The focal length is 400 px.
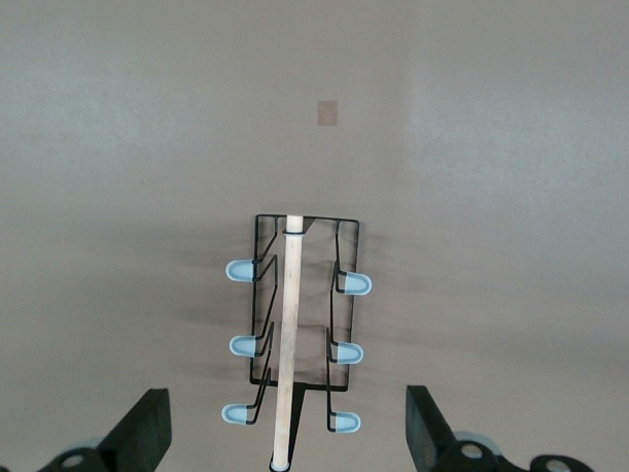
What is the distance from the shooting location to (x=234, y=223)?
51.4 cm

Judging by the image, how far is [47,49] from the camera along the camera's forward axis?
50.1 cm

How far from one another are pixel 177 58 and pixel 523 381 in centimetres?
60.4

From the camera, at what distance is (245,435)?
549 mm

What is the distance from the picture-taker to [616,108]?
46.9cm

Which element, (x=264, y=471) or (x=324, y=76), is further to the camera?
(x=264, y=471)

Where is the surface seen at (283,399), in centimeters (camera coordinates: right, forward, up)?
(-2.8, 35.3, -14.6)

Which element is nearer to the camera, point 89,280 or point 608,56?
point 608,56

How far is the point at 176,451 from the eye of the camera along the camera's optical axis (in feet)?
1.831

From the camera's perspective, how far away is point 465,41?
18.53 inches

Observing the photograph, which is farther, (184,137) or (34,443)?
(34,443)

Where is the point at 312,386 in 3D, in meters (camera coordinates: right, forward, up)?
(-0.003, 0.533, -0.203)

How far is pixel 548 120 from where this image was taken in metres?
0.475

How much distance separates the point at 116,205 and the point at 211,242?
0.134 metres

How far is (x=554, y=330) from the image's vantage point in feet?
1.659

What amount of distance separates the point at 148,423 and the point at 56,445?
59.4 cm

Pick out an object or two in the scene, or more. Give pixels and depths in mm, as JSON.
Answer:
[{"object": "holder", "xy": [287, 414], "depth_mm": 354}]

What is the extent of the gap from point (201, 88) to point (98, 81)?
13.3 centimetres
